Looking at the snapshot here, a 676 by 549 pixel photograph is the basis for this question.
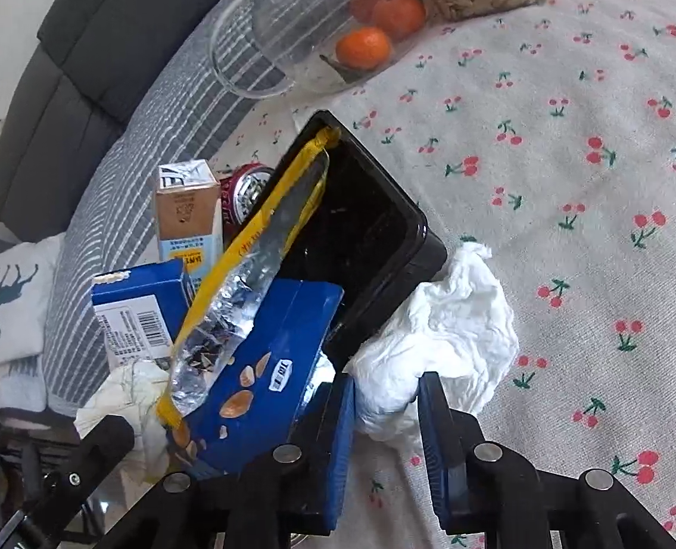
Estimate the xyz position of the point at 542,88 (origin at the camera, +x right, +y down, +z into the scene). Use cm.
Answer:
(10.1, -9.8, 14.9)

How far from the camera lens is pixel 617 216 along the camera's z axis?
0.111m

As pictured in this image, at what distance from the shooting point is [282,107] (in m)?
0.295

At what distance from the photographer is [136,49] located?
62.5 centimetres

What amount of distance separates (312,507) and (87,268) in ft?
2.086

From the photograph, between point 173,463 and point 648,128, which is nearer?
point 648,128

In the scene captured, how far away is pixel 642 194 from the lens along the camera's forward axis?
10.6 centimetres

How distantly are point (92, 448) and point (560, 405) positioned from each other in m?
0.181

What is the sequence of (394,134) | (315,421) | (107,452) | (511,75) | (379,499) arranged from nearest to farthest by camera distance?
(315,421) < (107,452) < (379,499) < (511,75) < (394,134)

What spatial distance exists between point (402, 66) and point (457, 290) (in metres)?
0.173

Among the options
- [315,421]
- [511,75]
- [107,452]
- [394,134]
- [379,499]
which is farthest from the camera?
[394,134]

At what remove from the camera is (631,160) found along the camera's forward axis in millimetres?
111

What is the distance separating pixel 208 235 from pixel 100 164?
33.57 inches

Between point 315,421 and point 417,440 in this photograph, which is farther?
point 417,440

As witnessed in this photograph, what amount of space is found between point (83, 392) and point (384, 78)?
2.823ft

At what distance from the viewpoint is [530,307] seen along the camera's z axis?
12.6cm

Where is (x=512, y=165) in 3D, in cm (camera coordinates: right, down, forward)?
(7.8, -5.1, 14.9)

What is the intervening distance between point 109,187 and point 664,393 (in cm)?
86.6

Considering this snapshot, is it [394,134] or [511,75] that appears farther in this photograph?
[394,134]

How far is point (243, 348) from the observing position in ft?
0.493

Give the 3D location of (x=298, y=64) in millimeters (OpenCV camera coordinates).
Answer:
(-34, -155, 239)

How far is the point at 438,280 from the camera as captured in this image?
0.135m

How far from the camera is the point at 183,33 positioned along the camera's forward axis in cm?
62.3
